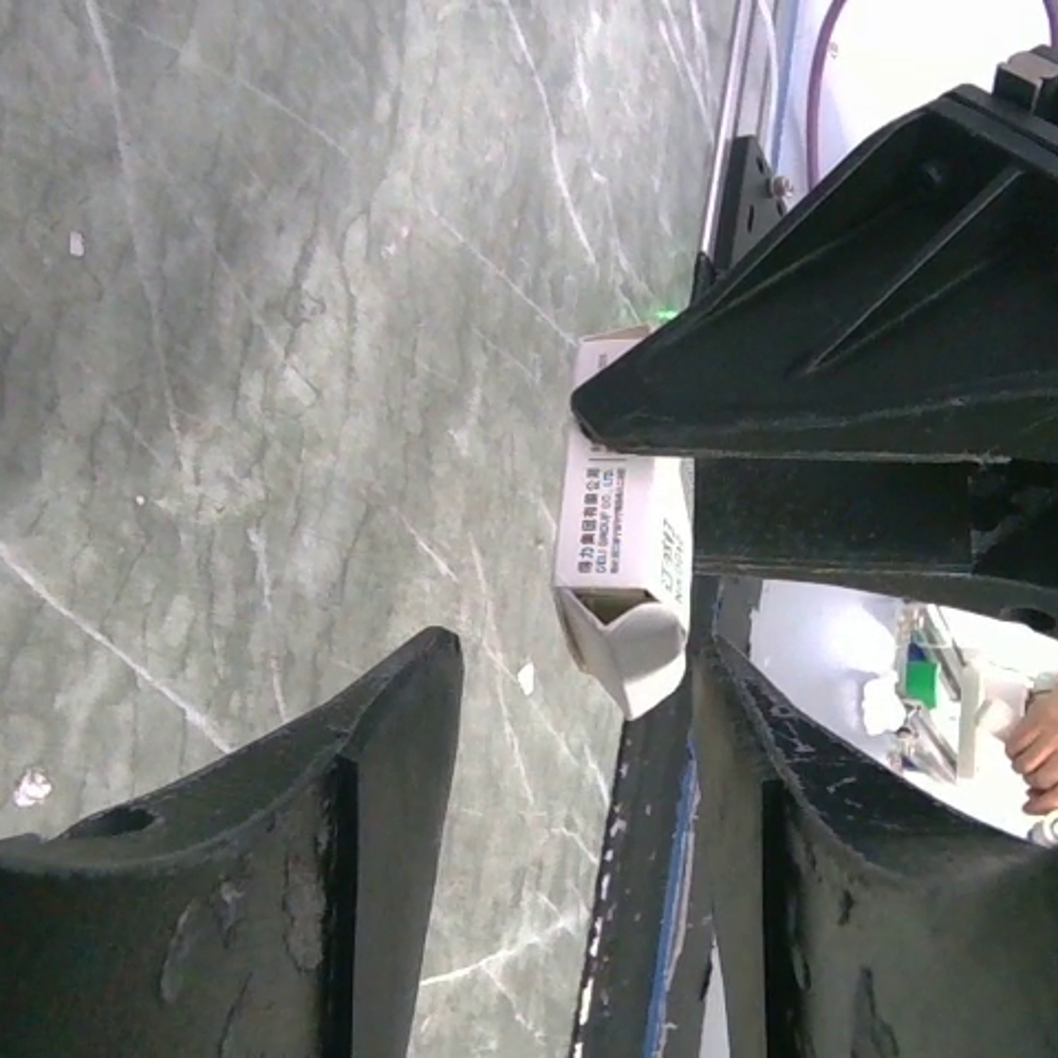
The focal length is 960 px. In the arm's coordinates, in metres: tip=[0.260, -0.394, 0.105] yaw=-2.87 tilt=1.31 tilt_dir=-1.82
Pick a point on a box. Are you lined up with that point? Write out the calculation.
Box: at (624, 523)
Where the gripper would land, going straight down: (183, 640)
Error right in the picture ≈ 0.005 m
Error up in the picture ≈ 0.019 m
Picture right, in the arm's axes = (cos(yaw), sin(yaw)) = (cos(-2.87), sin(-2.87)) = (-0.963, -0.268)
Picture up, in the arm's axes = (-sin(yaw), cos(yaw)) = (0.268, -0.963)
Move = error right * picture right + error up * picture up = 0.005 * (-0.963, -0.268) + 0.019 * (0.268, -0.963) = (0.000, -0.020) m
New position = tip + move = (0.260, -0.394) + (0.000, -0.020) = (0.260, -0.414) m
Length of the move = sqrt(0.000^2 + (-0.020)^2) = 0.02000 m
Lined up (within 0.02 m)? 0.02000 >= 0.02, so no
